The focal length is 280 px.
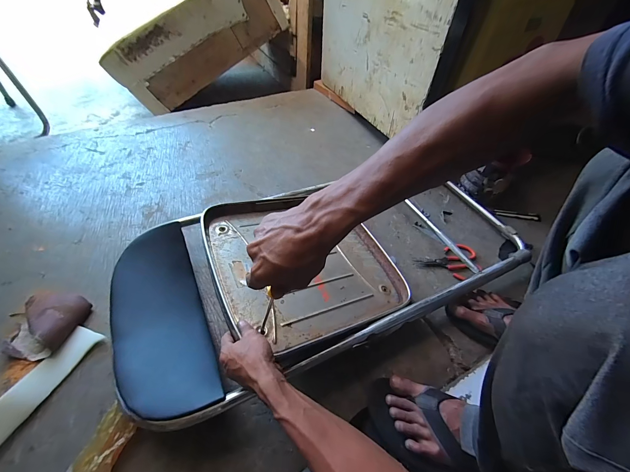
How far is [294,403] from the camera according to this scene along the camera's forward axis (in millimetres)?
360

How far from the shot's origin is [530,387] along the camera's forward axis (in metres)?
0.21

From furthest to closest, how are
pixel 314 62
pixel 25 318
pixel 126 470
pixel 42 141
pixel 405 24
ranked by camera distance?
pixel 314 62, pixel 42 141, pixel 405 24, pixel 25 318, pixel 126 470

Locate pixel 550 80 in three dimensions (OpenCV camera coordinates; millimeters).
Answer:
(184, -122, 220)

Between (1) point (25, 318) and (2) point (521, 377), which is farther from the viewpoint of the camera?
(1) point (25, 318)

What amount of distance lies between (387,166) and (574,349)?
18.7 centimetres

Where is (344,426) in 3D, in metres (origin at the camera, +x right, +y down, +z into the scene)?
(0.037, 0.237, 0.349)

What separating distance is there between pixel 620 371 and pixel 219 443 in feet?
1.70

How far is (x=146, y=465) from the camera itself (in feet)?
1.47

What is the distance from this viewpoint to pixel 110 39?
4.980 ft

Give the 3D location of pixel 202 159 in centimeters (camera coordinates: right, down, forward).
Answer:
(-36.3, -24.8, 91.1)

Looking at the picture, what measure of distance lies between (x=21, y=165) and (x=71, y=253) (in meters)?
0.41

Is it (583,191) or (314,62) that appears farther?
(314,62)

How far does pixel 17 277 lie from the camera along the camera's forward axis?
62.0cm

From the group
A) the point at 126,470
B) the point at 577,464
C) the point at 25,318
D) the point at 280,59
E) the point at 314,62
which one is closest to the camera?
the point at 577,464

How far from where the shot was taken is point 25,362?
52.5cm

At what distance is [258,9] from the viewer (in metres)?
1.12

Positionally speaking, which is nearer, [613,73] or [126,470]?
[613,73]

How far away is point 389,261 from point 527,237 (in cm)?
43.4

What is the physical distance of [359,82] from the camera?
98.4 cm

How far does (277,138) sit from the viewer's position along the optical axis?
3.284ft

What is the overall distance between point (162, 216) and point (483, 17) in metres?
0.94

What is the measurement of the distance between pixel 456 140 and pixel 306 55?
1196 mm
